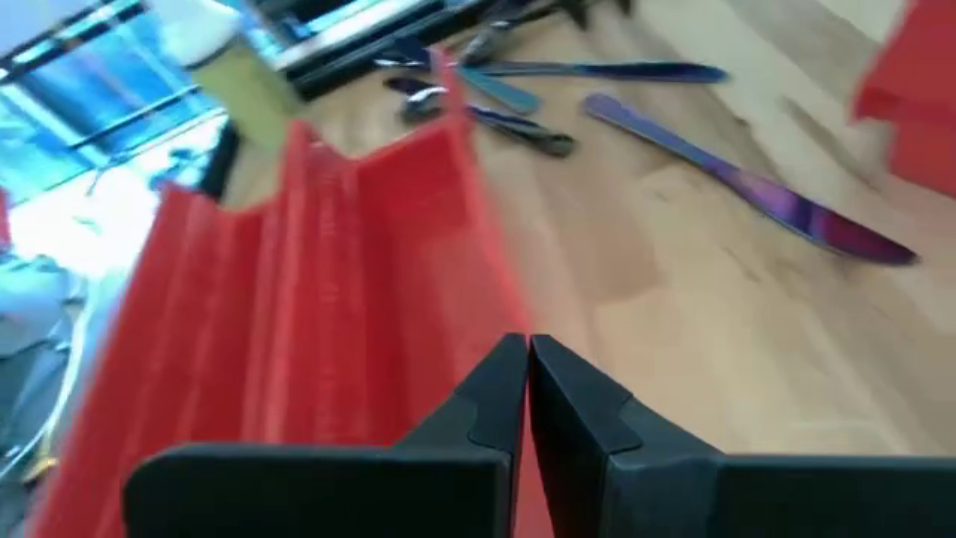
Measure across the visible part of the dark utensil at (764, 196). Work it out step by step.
Actual size ≈ 22.4 cm
Edges: (584, 104), (897, 264)
Apparent size = √((897 - 584)² + (264 - 104)²) = 352 px
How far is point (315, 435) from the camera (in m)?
0.20
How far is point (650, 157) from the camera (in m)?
0.32
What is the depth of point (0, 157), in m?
3.06
